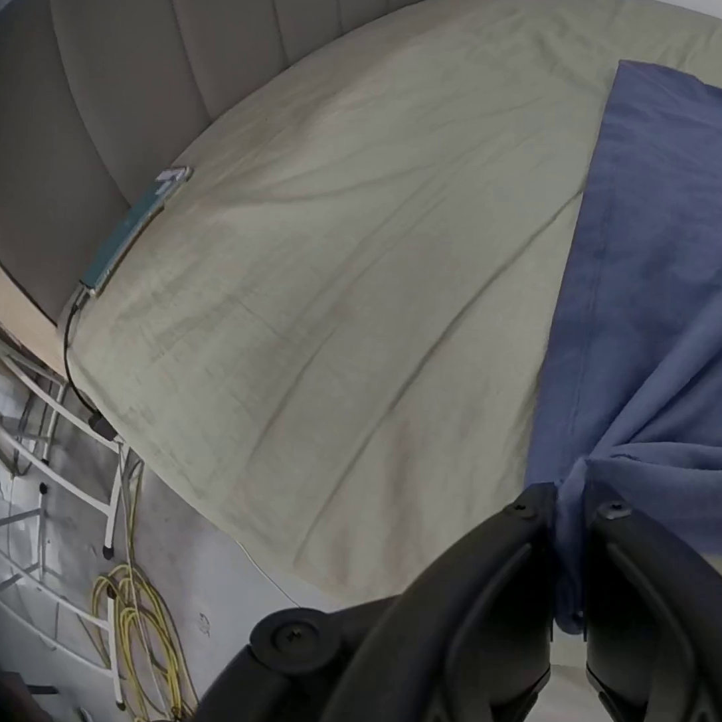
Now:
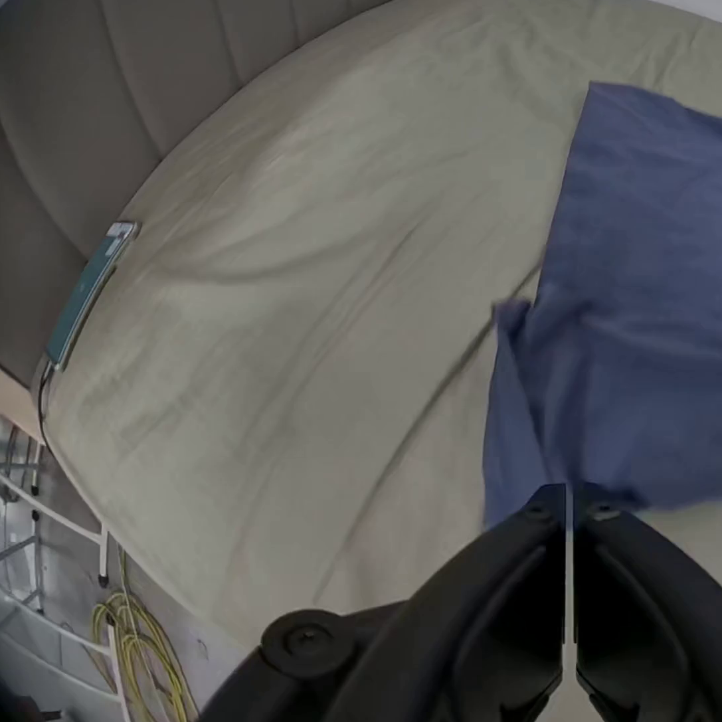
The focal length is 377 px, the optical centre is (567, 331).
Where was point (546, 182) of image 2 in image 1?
[584, 132]
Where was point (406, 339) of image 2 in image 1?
[462, 238]
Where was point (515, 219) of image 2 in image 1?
[558, 157]
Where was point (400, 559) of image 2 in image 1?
[443, 422]
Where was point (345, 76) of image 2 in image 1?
[393, 54]
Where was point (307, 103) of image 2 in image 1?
[358, 74]
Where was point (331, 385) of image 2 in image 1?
[389, 273]
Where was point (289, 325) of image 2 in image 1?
[350, 231]
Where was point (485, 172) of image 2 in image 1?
[530, 123]
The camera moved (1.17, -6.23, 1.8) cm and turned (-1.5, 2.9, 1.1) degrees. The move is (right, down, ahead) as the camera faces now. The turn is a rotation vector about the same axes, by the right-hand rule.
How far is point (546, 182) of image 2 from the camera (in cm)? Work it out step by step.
In image 1: (584, 132)
Lens distortion: too large to triangulate
Estimated depth: about 26.1 cm
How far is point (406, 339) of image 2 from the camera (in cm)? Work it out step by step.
In image 1: (462, 238)
Lens distortion: too large to triangulate
Estimated depth: about 18.6 cm
